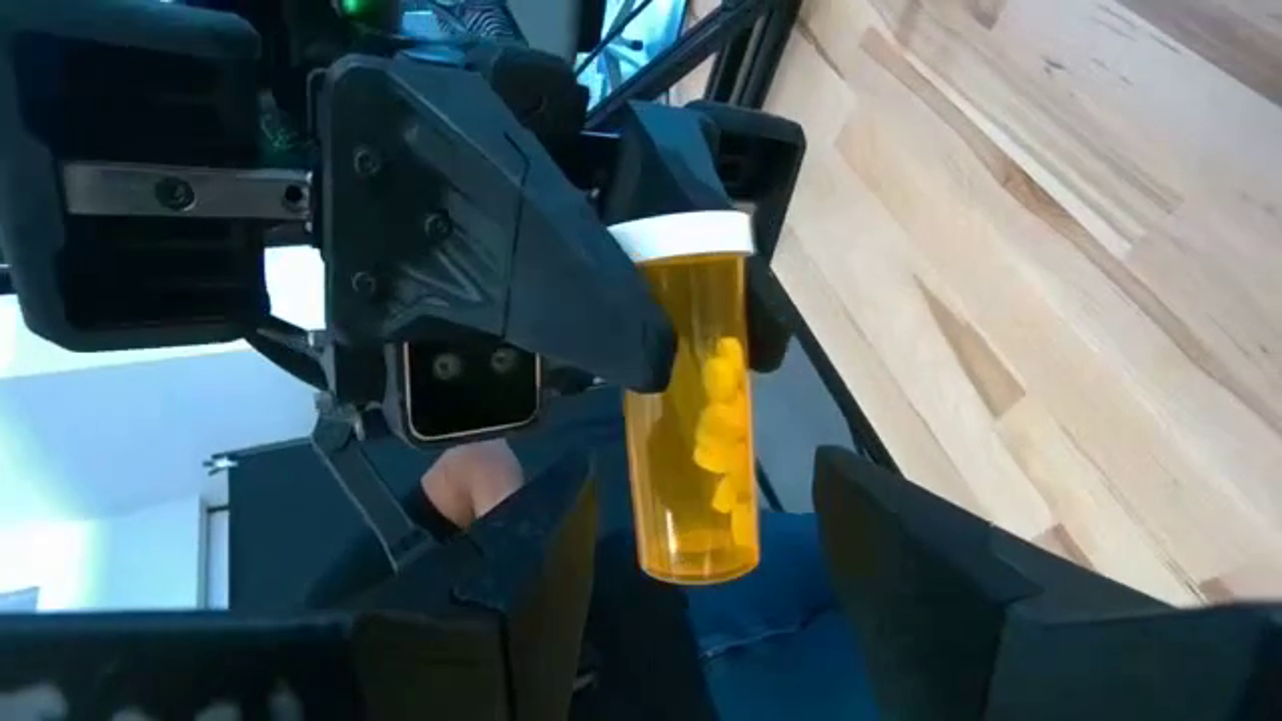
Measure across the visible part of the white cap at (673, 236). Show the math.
True size ≈ 2.3 cm
Endpoints: (618, 241), (752, 230)
Size in pixels = √((752 - 618)² + (241 - 230)²) = 134 px
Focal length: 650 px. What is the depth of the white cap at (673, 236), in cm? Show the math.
Distance from the camera = focal length · true size / size in pixels = 650 · 2.3 / 134 = 11.2 cm
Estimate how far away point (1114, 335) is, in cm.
34.3
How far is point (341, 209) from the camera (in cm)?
12.0
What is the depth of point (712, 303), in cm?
10.8
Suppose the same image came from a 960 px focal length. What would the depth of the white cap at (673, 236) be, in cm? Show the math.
Distance from the camera = focal length · true size / size in pixels = 960 · 2.3 / 134 = 16.5 cm
